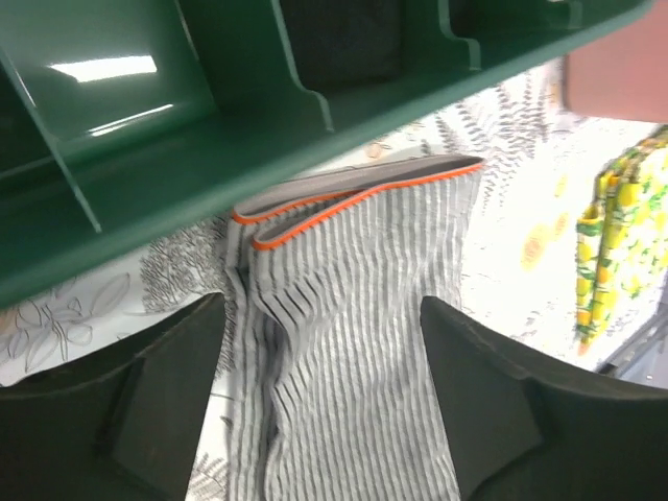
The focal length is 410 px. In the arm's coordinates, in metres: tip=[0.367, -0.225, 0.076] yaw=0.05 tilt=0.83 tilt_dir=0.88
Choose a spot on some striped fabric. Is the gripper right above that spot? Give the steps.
Striped fabric: at (341, 279)
Spot straight below the gripper: (269, 273)
Error right in the image ~ 0.044 m
Error up in the image ~ -0.014 m
Image right, in the arm's axes = (cos(yaw), sin(yaw)) = (cos(0.05), sin(0.05)) = (0.999, 0.050)
Image up, in the arm's axes = (-sin(yaw), cos(yaw)) = (-0.050, 0.999)
Move = error right * image right + error up * image up = 0.044 * (0.999, 0.050) + (-0.014) * (-0.050, 0.999) = (0.045, -0.012) m
Goal = tip + move = (0.367, -0.225) + (0.045, -0.012) = (0.412, -0.237) m
Distance to move = sqrt(0.045**2 + (-0.012)**2) = 0.047 m
Lined up (within 0.02 m)? 0.047 >= 0.02, so no
